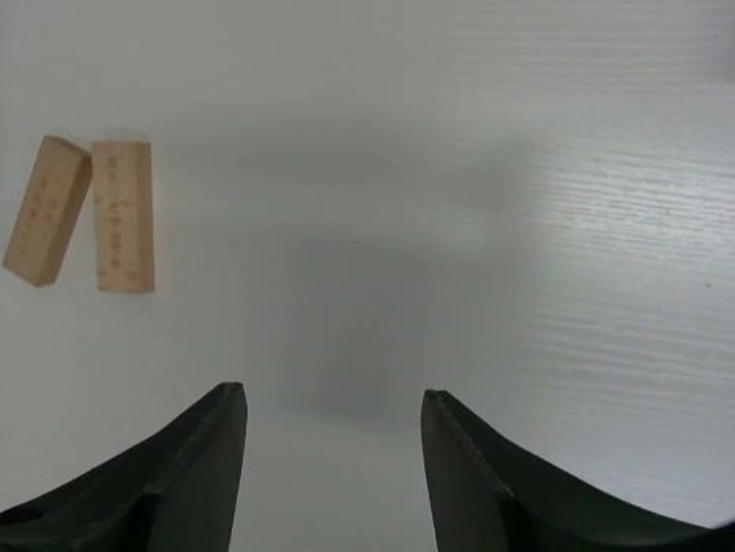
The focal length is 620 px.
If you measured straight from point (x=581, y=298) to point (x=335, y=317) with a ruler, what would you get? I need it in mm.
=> 111
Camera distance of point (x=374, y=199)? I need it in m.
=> 0.285
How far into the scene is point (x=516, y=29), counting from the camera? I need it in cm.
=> 26.4
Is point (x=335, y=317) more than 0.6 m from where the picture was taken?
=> No
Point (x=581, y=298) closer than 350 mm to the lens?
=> Yes
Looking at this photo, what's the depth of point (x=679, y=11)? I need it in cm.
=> 25.2
